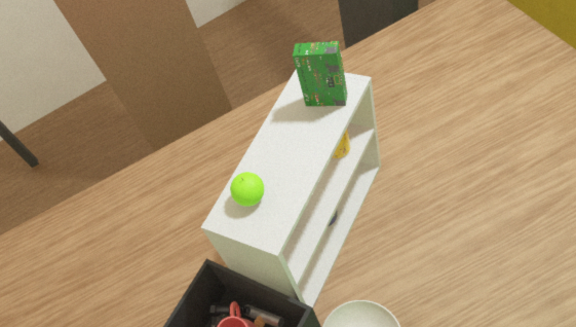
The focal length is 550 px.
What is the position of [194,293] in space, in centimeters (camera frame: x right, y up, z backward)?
(-23.1, -32.1, -131.7)

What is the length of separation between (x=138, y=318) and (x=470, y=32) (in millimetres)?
1357

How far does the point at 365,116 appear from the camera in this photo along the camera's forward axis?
1.43m

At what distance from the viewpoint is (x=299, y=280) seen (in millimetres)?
1238

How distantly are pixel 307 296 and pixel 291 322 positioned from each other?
0.255ft

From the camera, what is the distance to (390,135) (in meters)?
1.66

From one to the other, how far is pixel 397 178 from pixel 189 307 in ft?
2.23

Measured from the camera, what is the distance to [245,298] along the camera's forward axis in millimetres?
1435

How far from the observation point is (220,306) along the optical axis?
1.33m

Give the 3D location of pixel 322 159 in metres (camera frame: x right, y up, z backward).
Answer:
(0.075, 0.007, -1.206)

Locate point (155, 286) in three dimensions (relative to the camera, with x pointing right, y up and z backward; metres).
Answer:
(-0.378, -0.351, -1.516)

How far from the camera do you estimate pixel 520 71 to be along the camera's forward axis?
1.70 m

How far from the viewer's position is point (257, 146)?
1267mm

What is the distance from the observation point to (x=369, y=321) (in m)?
1.33

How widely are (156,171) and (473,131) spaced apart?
977mm

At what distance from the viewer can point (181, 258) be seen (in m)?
1.55
